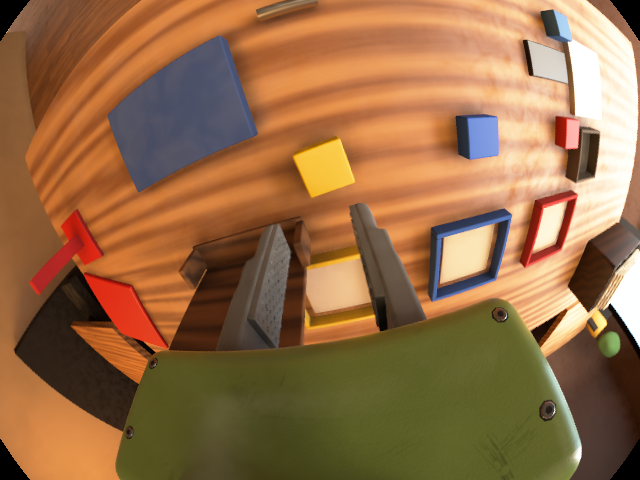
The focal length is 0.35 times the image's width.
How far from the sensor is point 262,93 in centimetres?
19.7

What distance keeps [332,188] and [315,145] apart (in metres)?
0.05

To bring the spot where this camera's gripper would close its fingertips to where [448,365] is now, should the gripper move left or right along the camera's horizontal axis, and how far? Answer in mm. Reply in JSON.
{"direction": "right", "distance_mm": 26}

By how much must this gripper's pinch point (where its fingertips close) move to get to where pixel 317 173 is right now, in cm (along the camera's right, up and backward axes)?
(-0.1, 5.5, -7.7)

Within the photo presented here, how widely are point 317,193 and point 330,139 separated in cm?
5.8

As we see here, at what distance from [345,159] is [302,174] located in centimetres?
4.6

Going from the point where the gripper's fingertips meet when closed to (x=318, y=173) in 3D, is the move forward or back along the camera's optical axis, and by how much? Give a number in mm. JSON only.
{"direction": "forward", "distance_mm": 77}

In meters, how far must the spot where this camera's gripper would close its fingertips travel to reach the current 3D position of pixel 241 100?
0.15

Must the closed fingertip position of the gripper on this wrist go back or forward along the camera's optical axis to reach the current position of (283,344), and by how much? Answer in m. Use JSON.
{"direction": "forward", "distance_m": 0.030}

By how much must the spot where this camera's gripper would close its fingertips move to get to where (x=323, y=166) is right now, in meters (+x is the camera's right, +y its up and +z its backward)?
(0.005, 0.061, -0.073)

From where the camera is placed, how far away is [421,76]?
0.18 meters

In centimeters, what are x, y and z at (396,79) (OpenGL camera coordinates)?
(8.1, 17.0, -18.8)

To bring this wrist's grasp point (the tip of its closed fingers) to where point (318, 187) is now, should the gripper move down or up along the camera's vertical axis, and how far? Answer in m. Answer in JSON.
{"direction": "up", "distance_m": 0.042}

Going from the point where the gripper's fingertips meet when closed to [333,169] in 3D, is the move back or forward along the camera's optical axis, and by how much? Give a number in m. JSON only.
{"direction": "forward", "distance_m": 0.075}

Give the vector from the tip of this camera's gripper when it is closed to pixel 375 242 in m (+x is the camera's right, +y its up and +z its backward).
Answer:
(0.024, -0.013, 0.055)

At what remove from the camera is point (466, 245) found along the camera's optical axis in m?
0.30

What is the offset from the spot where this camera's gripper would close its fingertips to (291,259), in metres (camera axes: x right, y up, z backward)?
(-0.033, -0.036, -0.129)

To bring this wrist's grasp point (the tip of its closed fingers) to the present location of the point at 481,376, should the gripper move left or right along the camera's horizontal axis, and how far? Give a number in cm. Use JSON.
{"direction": "right", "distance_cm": 3.1}

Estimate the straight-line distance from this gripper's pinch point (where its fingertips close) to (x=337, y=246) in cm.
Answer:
16.1

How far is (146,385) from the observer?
42 mm
